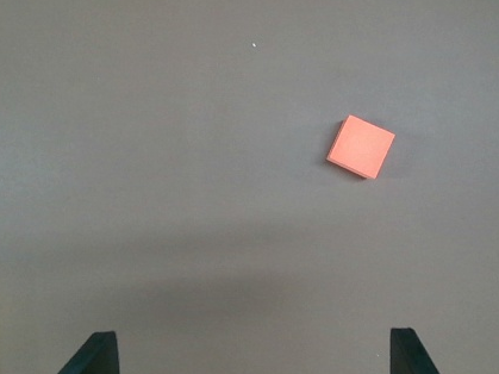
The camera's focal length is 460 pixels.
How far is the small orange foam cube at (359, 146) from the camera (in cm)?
55.4
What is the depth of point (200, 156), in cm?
63.1
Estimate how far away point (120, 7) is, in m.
0.636
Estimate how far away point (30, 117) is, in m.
0.639
